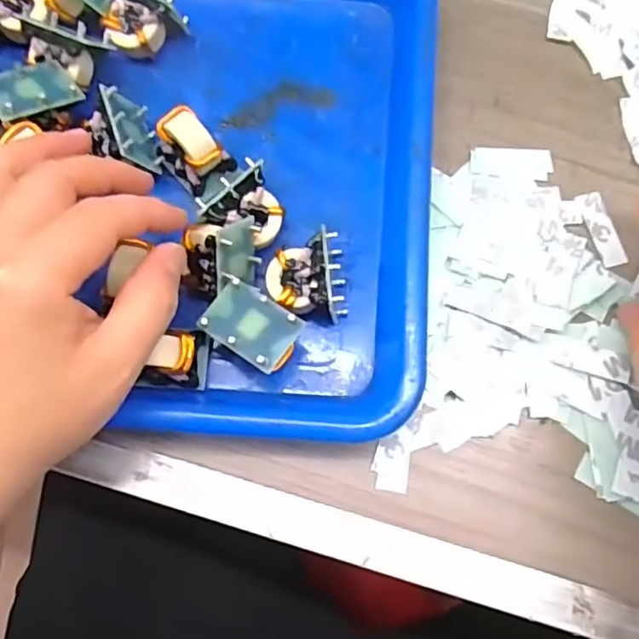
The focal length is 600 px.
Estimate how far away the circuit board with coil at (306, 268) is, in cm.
26.7
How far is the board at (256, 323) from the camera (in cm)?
25.8
